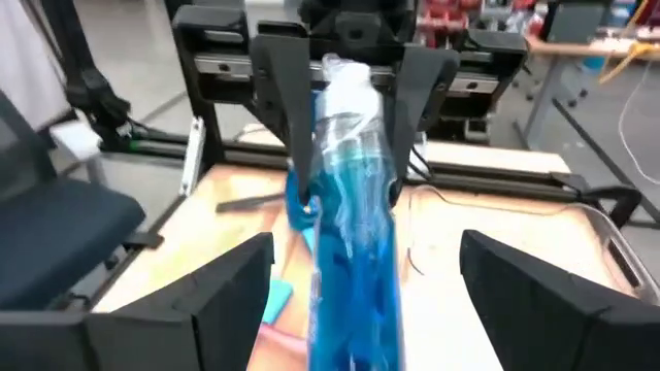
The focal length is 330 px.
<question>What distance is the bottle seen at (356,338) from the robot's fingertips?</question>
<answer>0.031 meters</answer>
